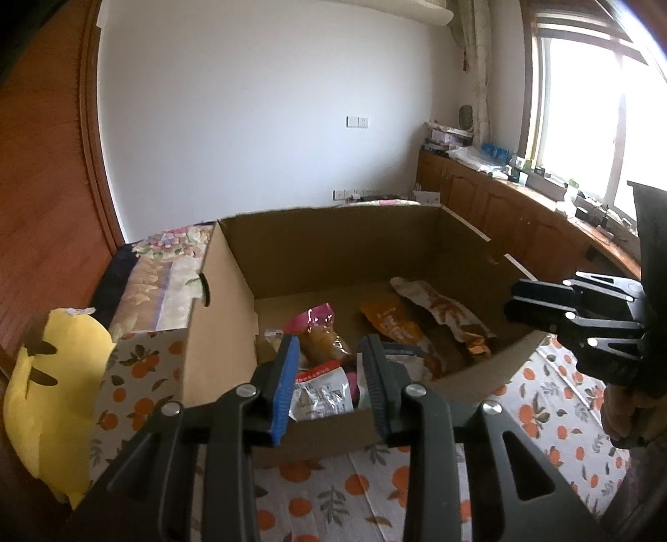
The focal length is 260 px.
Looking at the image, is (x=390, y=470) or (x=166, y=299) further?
(x=166, y=299)

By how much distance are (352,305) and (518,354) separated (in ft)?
0.730

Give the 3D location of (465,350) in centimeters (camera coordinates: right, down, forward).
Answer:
(15.8, 8.7, 26.5)

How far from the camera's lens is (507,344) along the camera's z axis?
0.234 meters

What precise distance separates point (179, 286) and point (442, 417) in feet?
2.778

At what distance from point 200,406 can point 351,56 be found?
6.837 feet

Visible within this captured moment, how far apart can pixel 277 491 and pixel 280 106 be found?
1.917 meters

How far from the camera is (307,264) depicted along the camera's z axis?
13.22 inches

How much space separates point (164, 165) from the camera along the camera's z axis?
143.6 cm

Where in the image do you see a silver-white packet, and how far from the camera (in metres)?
[319, 394], 0.207 metres

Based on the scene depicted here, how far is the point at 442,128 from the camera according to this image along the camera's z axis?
5.368 feet

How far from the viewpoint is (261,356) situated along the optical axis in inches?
10.51

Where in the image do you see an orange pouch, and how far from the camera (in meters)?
(390, 321), 0.293 meters

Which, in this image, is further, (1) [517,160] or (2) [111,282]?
(1) [517,160]

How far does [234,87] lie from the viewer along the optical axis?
4.226ft

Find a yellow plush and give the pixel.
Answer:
(50,375)

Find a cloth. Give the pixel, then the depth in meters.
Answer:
(334,492), 0.159 meters

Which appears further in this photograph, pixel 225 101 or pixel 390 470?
pixel 225 101

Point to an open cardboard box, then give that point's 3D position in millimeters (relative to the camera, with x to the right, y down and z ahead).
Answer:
(234, 300), at (-101, 25, 252)

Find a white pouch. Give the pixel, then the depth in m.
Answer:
(442, 309), 0.288 m

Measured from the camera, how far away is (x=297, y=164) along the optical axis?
1.765 metres

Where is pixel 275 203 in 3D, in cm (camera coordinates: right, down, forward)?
(-43.5, -56.7, 190.4)

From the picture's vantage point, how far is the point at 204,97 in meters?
1.258
